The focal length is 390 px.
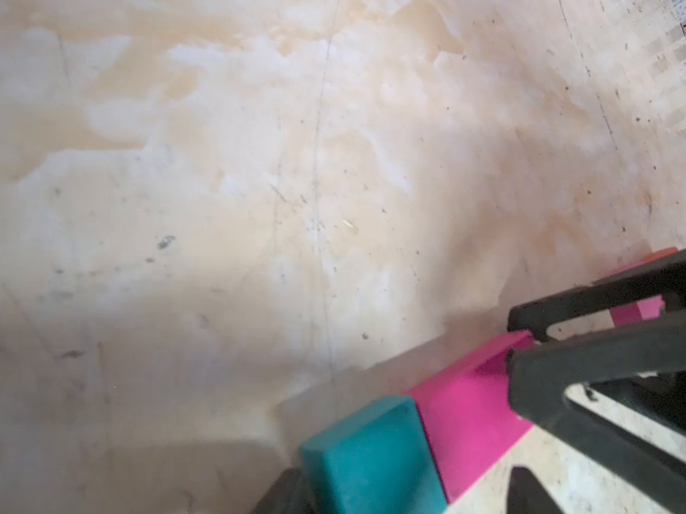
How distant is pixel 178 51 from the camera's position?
118 mm

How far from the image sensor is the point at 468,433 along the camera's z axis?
112 millimetres

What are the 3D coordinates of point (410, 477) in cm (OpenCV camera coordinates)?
(1.8, 5.3, 9.9)

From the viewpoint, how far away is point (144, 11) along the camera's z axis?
0.116m

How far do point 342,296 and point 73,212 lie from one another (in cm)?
6.6

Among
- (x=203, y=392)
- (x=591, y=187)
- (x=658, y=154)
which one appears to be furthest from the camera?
(x=658, y=154)

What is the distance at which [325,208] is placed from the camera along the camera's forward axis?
0.416 feet

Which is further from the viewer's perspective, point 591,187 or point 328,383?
point 591,187

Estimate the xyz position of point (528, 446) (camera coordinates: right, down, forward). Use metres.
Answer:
(0.072, 0.069, 0.143)

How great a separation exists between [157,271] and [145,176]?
0.073 ft

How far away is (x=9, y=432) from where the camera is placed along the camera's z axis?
0.268 ft

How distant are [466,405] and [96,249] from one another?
0.102 meters

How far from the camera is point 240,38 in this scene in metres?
0.128

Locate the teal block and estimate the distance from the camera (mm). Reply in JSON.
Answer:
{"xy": [369, 484], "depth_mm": 94}

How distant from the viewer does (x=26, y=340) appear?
8.6cm

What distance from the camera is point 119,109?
10.6cm

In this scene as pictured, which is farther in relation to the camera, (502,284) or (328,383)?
(502,284)
